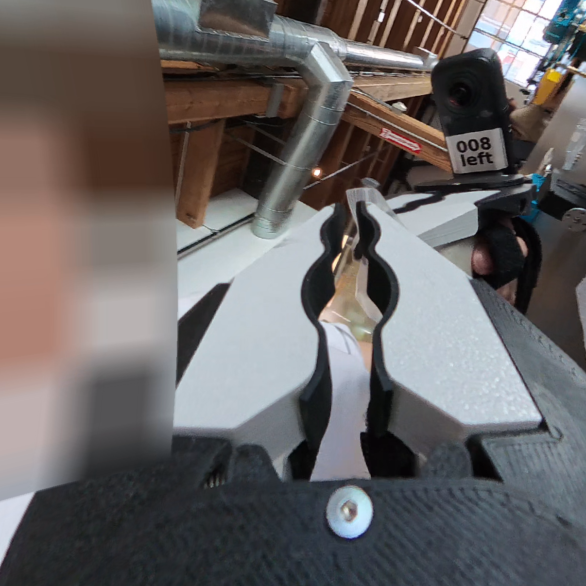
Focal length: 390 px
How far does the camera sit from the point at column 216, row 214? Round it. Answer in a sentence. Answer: The estimated depth of the point at column 216, row 214 from the camera is 4.07 m.
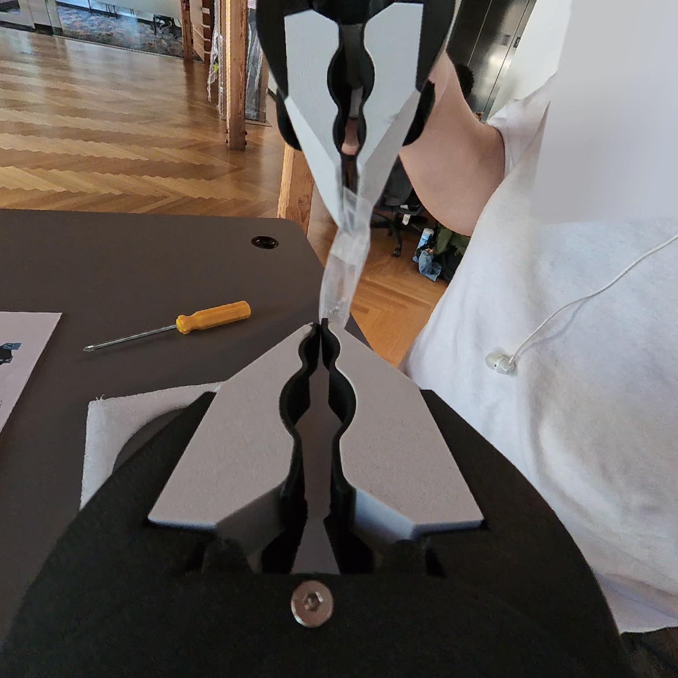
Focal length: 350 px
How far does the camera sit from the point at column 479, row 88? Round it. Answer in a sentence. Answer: The estimated depth of the point at column 479, row 88 from the camera is 4.81 m.
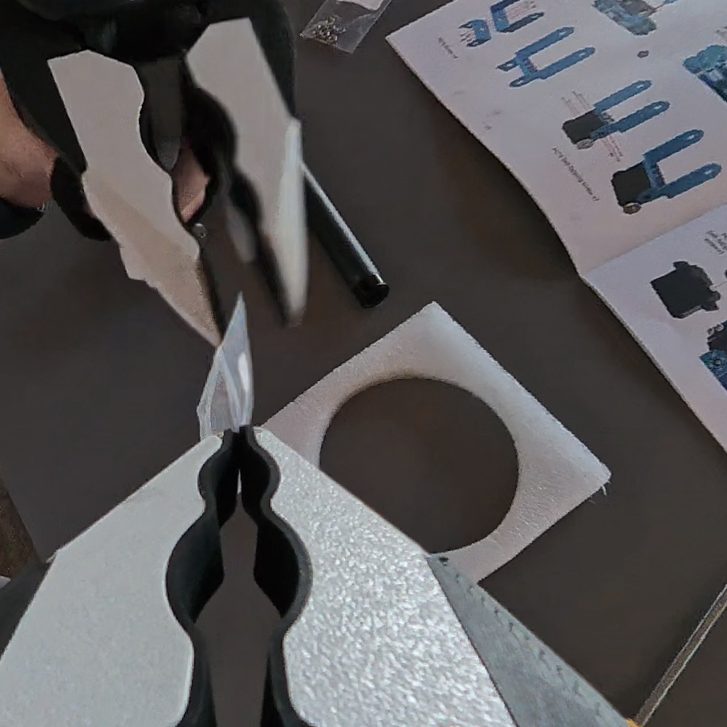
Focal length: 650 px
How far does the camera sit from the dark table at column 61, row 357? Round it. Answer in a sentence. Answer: The estimated depth of the dark table at column 61, row 357 from the camera is 0.35 m.
